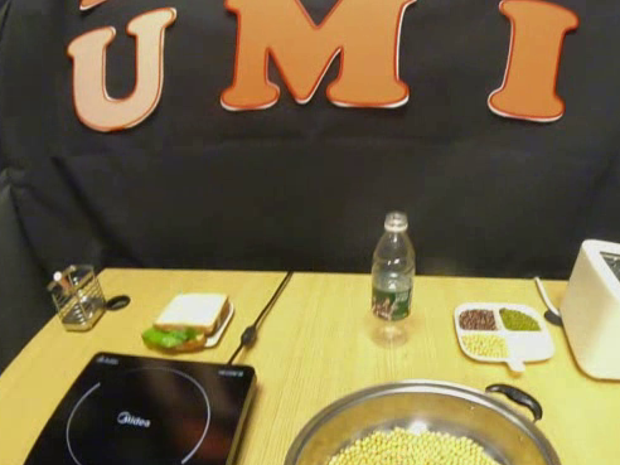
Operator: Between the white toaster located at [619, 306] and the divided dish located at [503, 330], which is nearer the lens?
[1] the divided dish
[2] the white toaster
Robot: 2
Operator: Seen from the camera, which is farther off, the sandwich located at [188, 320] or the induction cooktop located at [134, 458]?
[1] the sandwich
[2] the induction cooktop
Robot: 1
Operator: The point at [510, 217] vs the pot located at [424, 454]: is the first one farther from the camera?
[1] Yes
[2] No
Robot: 1
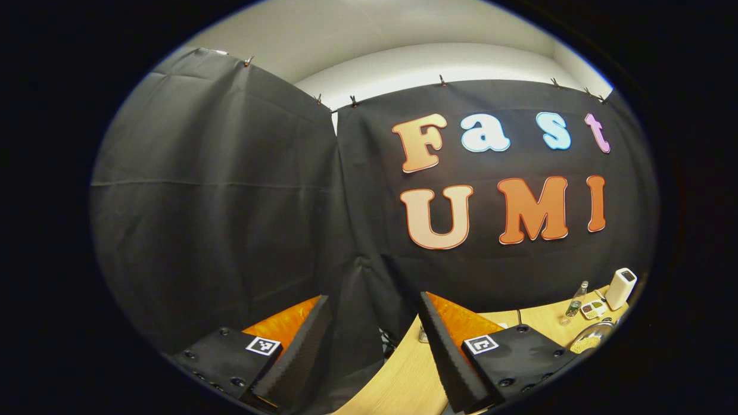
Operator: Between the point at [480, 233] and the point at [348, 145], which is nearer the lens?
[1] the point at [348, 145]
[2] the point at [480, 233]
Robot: 2
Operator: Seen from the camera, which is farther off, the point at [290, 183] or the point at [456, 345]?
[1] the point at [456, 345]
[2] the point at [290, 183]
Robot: 2
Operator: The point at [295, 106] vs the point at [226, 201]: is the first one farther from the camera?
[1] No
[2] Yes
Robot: 2
